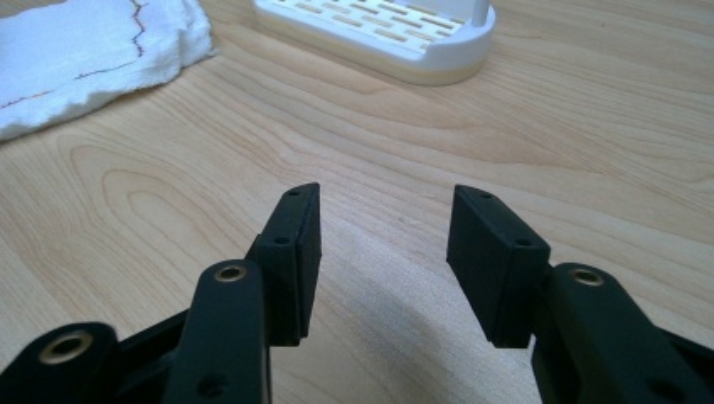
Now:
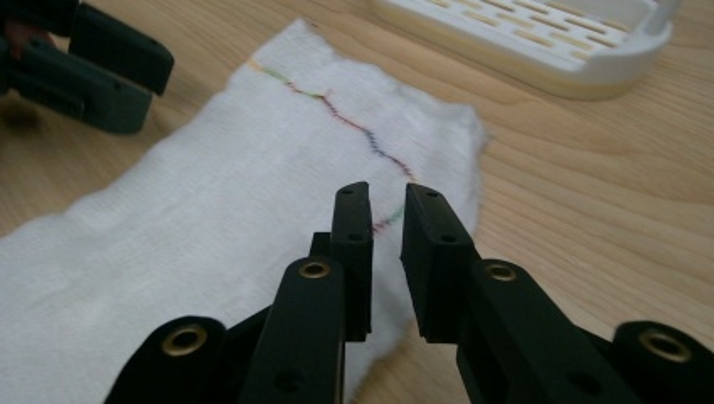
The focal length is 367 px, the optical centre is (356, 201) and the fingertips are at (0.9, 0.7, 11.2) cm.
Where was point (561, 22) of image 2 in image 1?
[416, 21]
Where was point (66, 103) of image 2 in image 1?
out of view
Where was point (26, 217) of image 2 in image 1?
out of view
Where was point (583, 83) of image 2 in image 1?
[427, 70]
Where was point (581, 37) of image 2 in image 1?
[431, 32]
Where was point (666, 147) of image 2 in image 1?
[496, 119]
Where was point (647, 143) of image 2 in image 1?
[481, 118]
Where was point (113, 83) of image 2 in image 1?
out of view
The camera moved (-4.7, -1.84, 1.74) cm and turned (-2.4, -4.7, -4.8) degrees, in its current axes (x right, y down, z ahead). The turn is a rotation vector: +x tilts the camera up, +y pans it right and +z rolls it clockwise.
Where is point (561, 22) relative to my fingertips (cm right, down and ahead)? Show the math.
Same point in image 1: (416, 21)
Lens distortion: small
With the camera's turn undone = (416, 21) rotated by (2.4, 4.7, 4.8) degrees = (465, 5)
Disparity in x = 465 - 561 = -96 px
Pixels from centre = 465 - 356 = 109 px
Depth = (focal length × move right - pixels from centre × move ahead) / disparity = (367 × (-4.7) - 109 × 1.74) / (-96) = (-1724.9 - 189.66) / (-96) = -1914.56 / (-96) = 19.9 cm
Right of the camera = (x - centre x) × depth / focal length = (561 - 356) × 19.9 / 367 = 11.1 cm
Down from the camera = (y - centre y) × depth / focal length = (22 - 201) × 19.9 / 367 = -9.7 cm
From the fingertips = (right, down, depth) - fingertips = (11.1, -9.7, 19.9) - (0.9, 0.7, 11.2) = (10.2, -10.4, 8.7) cm
Between the fingers? no
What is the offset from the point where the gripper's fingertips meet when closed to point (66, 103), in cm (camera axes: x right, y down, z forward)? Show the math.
Same point in image 1: out of view, so can't triangulate
Depth ≈ 13.4 cm
Right of the camera = (x - centre x) × depth / focal length = (66 - 356) × 13.4 / 367 = -10.6 cm
Down from the camera = (y - centre y) × depth / focal length = (103 - 201) × 13.4 / 367 = -3.6 cm
From the fingertips = (right, down, depth) - fingertips = (-10.6, -3.6, 13.4) - (0.9, 0.7, 11.2) = (-11.5, -4.3, 2.2) cm
Between the fingers? no
